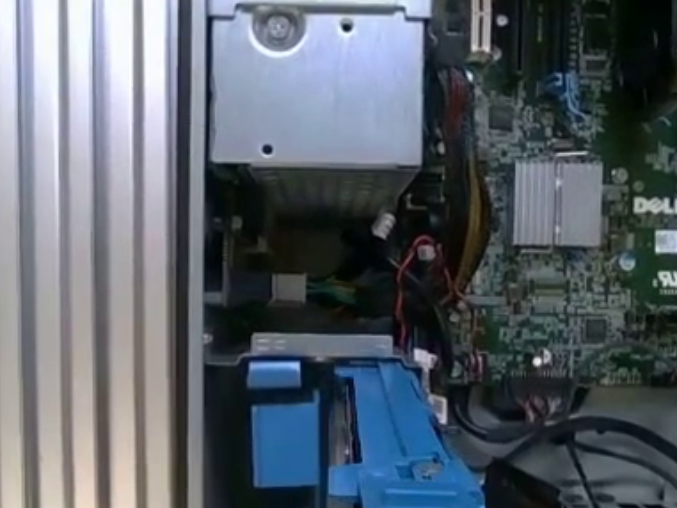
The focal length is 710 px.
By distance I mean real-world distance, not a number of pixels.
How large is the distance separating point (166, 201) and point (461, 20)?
0.566ft

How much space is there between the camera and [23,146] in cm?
36.6

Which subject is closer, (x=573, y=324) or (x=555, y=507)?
(x=555, y=507)

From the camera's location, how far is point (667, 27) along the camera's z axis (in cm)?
30.0

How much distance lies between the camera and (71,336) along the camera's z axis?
0.360 m

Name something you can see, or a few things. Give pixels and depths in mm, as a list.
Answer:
- carrier (407, 500): 107 mm

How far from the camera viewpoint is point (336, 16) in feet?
0.701

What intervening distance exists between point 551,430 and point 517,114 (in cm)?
15.9

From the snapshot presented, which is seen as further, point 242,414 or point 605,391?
point 605,391

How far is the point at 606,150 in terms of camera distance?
36.2cm

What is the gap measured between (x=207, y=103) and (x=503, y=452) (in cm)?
23.3

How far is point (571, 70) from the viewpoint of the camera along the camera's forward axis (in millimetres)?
362

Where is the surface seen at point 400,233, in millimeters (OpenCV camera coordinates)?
(30, -9, 347)

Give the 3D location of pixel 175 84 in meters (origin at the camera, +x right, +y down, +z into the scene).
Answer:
(-0.084, -0.087, 0.372)

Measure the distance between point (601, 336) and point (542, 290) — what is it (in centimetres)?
3.9

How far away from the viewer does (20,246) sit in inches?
14.26

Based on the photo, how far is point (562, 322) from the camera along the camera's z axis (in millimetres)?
357

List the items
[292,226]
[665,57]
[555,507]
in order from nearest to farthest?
[555,507] < [665,57] < [292,226]
